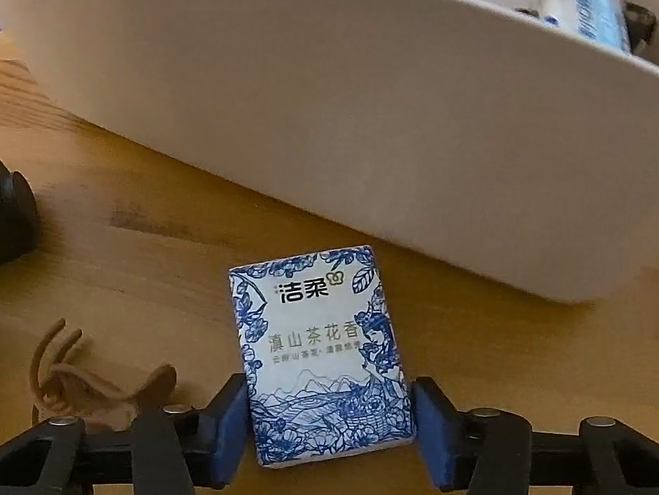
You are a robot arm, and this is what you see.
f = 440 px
Ignore everything else; how wide is the tissue pack at pixel 320,359? Answer in mm. Return JSON.
Answer:
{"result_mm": 48}
the depth at the tissue pack at pixel 320,359? Answer in mm. Return JSON.
Answer:
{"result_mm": 130}
